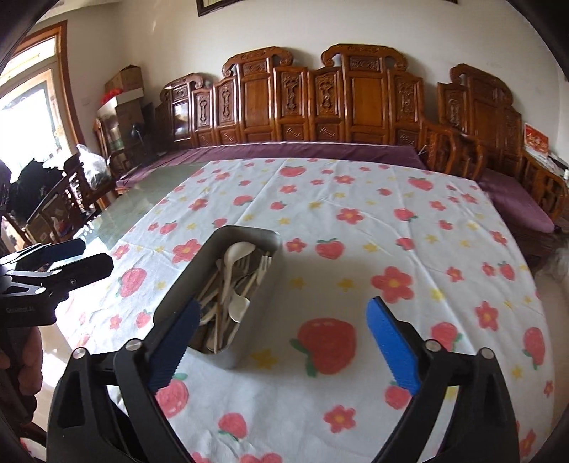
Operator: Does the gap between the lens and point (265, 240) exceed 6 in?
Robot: Yes
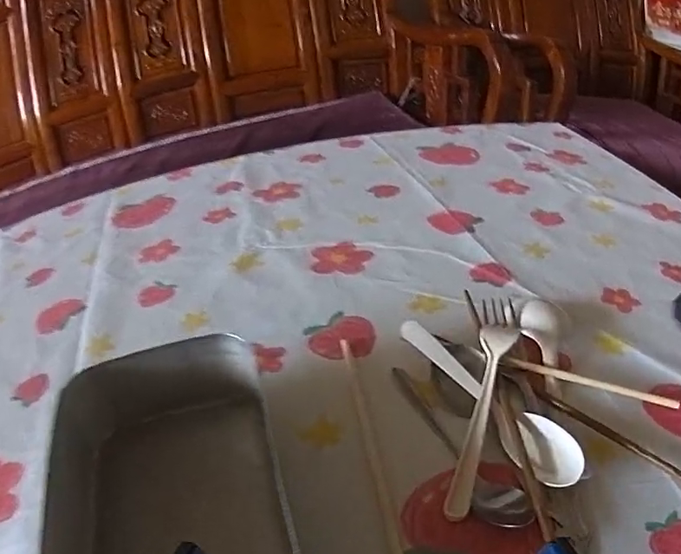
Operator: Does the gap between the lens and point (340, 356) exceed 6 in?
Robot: Yes
